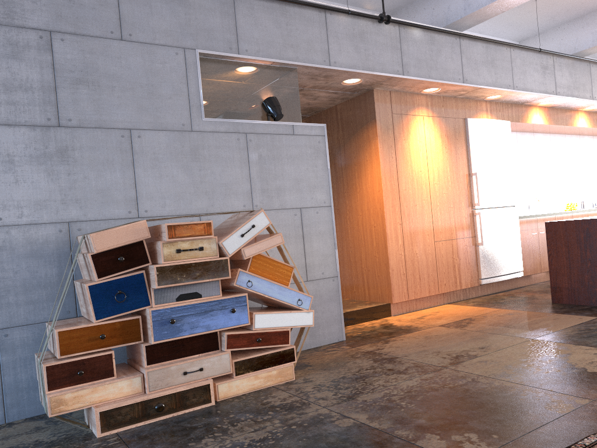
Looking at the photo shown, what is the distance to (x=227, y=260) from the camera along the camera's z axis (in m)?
3.61

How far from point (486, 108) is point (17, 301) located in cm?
621

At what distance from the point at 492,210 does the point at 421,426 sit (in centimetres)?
495

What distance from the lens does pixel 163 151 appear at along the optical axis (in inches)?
164

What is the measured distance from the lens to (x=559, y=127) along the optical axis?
28.0 feet

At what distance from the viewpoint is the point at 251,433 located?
9.56 feet

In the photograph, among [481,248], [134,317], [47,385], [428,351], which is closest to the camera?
[47,385]

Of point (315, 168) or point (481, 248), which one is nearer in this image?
point (315, 168)

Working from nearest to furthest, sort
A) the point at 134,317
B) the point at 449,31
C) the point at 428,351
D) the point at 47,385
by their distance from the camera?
1. the point at 47,385
2. the point at 134,317
3. the point at 428,351
4. the point at 449,31

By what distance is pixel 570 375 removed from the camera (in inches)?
134

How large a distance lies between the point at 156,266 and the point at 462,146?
4.89 m

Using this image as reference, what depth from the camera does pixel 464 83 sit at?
6299 mm

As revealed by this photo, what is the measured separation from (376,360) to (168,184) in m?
2.23

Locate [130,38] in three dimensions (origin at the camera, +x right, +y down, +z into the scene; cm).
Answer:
(-150, -155, 407)

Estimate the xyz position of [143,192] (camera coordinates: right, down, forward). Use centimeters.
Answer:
(-140, -33, 407)

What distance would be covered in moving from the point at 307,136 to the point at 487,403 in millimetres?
2955

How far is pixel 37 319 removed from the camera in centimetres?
362

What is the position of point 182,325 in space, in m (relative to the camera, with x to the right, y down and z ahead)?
(-0.92, 0.60, 3.45)

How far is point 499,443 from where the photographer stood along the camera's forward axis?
250 cm

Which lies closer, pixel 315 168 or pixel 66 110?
pixel 66 110

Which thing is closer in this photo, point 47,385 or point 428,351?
point 47,385

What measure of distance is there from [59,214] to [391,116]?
395 centimetres

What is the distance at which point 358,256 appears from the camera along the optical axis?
6.61 meters
